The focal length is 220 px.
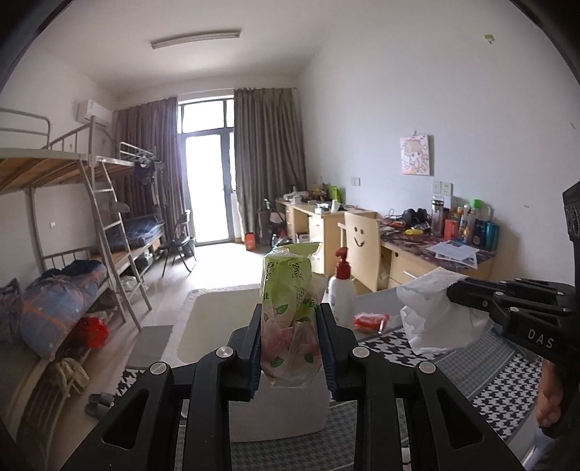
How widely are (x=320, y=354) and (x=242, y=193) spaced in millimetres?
3608

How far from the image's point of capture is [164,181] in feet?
9.82

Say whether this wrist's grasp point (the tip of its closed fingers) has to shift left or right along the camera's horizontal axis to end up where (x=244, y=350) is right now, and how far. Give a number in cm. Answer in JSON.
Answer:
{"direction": "left", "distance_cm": 1.9}

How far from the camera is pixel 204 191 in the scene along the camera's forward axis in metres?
3.46

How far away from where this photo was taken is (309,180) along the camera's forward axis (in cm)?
349.6

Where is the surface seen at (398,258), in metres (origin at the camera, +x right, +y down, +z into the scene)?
(0.510, 0.027, 0.980)

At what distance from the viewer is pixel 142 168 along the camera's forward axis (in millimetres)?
2124

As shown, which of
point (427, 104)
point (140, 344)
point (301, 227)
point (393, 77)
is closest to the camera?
point (140, 344)

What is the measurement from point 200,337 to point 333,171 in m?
2.72

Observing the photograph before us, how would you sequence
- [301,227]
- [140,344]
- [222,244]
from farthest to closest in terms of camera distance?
[222,244] → [301,227] → [140,344]

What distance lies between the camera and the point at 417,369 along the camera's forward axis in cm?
6.4

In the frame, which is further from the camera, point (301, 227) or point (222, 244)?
point (222, 244)

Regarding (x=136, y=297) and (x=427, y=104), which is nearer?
(x=427, y=104)

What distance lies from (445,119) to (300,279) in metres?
1.55

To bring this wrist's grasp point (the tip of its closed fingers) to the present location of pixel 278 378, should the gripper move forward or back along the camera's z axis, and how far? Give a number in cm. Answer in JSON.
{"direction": "back", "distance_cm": 3.5}

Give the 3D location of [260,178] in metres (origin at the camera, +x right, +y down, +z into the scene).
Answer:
(-0.504, -1.211, 3.479)

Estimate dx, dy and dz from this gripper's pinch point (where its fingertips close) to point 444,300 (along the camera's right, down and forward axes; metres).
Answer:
(0.113, 0.000, 0.004)

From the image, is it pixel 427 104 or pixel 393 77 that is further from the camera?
pixel 393 77

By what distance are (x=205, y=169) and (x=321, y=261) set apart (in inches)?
104.14

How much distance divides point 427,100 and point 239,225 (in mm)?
3293

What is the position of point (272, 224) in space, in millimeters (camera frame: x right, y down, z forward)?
(-283, -402, 3187)

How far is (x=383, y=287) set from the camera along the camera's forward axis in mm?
1147

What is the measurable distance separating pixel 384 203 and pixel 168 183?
10.160ft

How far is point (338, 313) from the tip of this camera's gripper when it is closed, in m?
0.27

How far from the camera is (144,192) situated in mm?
2983

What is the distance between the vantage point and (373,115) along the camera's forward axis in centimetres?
165.0

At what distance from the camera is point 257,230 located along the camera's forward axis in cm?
353.1
